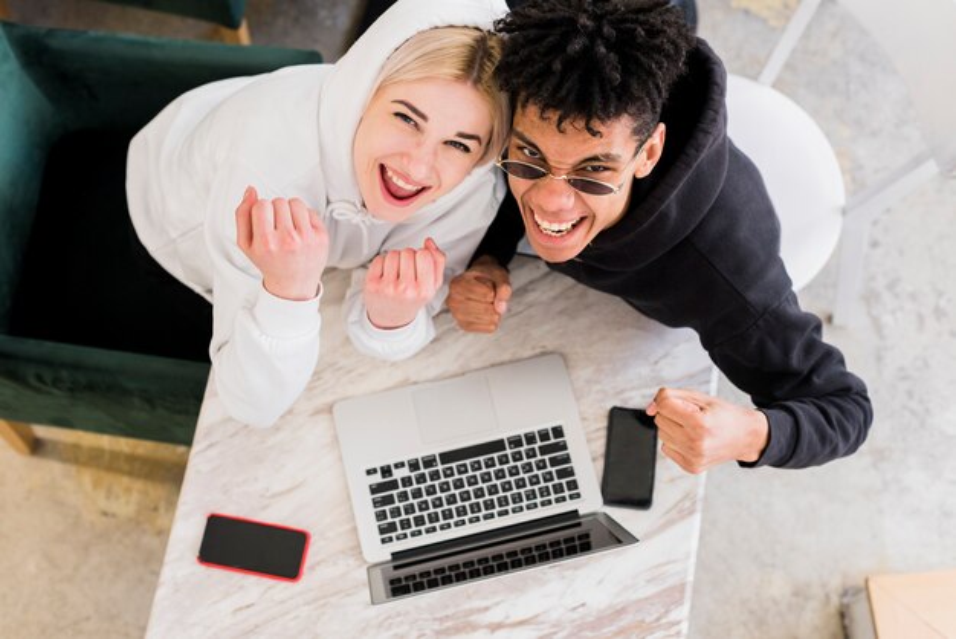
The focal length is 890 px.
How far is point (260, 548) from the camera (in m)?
1.349
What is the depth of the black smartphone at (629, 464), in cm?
140.5
